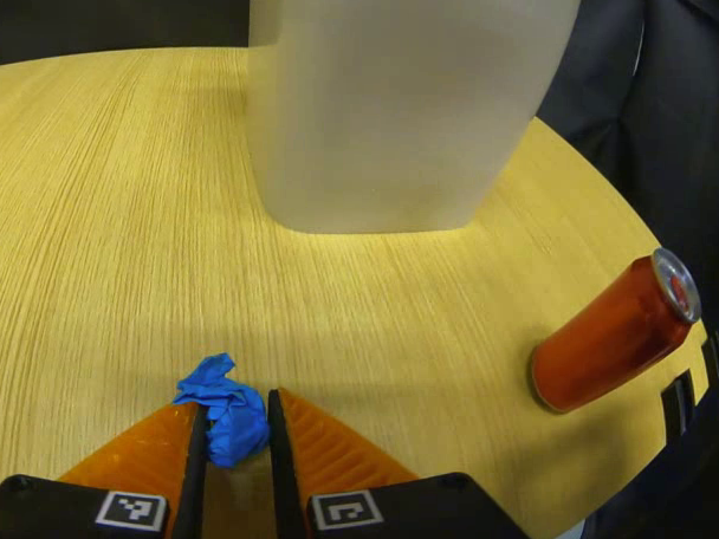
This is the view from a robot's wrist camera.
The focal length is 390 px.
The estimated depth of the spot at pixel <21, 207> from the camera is 19.9 centimetres.
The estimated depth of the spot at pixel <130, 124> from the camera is 30.2 centimetres.
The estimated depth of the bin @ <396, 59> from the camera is 17.2 centimetres.
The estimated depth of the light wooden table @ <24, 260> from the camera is 17.6 centimetres.
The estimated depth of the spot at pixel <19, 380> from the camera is 13.2 centimetres.
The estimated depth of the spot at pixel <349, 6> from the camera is 14.0 centimetres.
